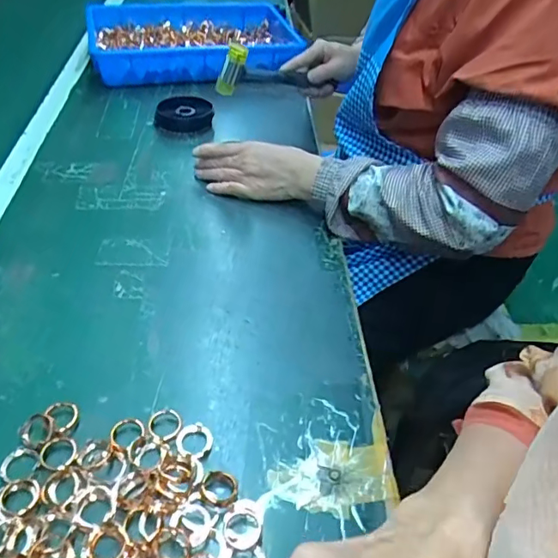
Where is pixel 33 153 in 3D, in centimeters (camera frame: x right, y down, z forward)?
(-33.4, -17.1, 69.9)

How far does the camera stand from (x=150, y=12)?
104.3 cm

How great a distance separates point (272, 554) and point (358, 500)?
77mm

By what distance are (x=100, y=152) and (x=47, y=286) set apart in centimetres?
27.1

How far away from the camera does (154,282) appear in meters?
0.532

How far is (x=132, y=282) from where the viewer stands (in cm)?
53.1

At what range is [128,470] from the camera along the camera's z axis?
378 millimetres

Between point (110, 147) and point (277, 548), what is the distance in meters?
0.587

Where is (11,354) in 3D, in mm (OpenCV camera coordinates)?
(-241, 69, 459)

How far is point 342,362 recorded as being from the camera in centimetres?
47.6

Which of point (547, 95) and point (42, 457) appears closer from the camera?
point (42, 457)

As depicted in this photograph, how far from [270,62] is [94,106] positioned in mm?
308

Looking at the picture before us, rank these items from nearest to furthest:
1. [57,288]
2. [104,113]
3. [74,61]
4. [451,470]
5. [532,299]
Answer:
[451,470]
[57,288]
[104,113]
[74,61]
[532,299]

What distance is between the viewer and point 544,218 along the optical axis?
0.672m

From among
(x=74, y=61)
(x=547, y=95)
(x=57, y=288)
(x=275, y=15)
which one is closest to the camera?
(x=547, y=95)

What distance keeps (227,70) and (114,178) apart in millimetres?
201

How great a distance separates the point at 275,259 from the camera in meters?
0.575

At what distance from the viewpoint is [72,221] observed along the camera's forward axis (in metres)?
0.610

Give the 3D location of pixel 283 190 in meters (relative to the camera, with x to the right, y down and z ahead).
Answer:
(0.006, -0.110, 0.633)

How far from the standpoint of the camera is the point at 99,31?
97.2 cm

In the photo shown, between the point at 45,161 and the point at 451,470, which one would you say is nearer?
the point at 451,470

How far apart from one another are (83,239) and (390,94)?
0.391m

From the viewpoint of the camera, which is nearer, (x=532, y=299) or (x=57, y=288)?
(x=57, y=288)
